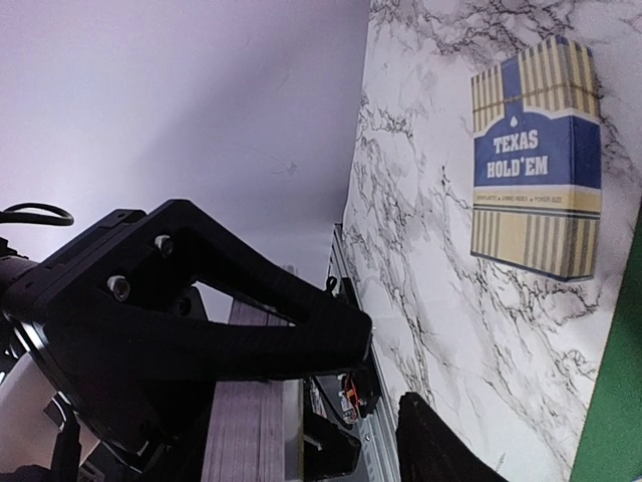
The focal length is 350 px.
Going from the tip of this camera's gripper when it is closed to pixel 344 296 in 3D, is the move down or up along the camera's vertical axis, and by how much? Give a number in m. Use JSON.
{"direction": "down", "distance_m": 0.030}

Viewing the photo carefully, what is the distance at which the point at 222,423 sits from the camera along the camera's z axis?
0.064 m

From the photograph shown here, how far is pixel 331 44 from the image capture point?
16.60 inches

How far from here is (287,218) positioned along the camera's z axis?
1.916 feet

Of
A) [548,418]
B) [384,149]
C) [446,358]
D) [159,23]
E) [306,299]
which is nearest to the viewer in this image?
[306,299]

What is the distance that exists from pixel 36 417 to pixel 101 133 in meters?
0.496

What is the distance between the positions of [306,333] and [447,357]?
173 mm

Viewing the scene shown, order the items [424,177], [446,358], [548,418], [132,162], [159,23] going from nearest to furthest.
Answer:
[548,418] → [446,358] → [424,177] → [159,23] → [132,162]

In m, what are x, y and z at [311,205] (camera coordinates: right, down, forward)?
(-0.003, -0.055, 0.572)

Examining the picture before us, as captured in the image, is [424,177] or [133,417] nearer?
[133,417]

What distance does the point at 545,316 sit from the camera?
12.6 centimetres

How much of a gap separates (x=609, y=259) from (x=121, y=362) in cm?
15.6

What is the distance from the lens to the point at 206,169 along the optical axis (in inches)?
20.28

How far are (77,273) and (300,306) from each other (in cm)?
5.9

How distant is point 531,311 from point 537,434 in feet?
0.193

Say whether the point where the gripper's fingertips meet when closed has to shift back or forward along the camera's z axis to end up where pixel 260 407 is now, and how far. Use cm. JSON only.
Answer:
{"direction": "back", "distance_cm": 2.7}

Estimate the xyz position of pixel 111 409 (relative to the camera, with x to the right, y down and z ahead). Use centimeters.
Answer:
(-6.4, 5.4, 8.8)

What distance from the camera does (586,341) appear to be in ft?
0.331

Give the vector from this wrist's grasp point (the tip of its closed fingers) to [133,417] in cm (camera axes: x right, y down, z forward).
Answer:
(-6.2, 0.9, 0.3)

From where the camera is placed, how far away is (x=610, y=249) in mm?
92

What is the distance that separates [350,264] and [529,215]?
0.375m

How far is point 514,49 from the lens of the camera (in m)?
0.136

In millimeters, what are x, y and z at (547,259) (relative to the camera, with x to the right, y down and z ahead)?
(85, 8, 106)

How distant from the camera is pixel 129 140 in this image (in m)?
0.468

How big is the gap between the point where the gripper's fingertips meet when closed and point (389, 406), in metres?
0.258

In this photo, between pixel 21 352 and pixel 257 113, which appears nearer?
pixel 21 352

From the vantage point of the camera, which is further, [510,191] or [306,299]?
[510,191]
